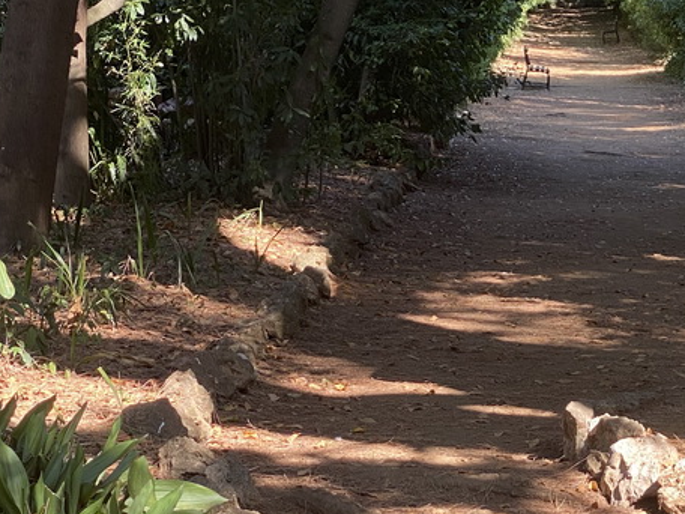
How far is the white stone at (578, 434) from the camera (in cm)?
525.8
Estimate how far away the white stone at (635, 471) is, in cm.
484.4
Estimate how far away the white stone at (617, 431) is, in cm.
511.7
